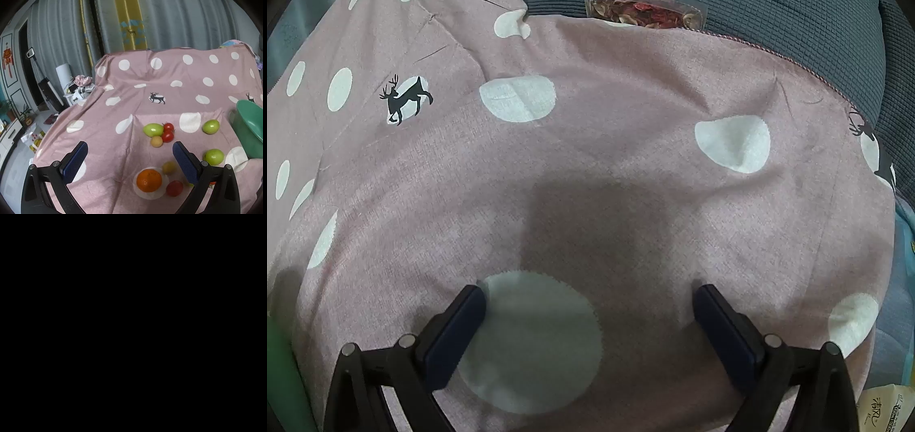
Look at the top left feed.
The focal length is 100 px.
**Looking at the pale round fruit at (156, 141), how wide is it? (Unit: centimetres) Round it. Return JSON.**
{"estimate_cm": 3}

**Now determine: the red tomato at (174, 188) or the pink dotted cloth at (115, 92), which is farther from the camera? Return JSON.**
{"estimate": "pink dotted cloth"}

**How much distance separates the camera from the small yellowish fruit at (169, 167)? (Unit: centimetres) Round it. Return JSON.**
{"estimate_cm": 15}

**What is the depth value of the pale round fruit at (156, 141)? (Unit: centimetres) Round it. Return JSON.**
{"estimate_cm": 21}

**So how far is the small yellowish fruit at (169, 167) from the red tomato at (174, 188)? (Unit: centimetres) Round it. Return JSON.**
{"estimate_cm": 4}

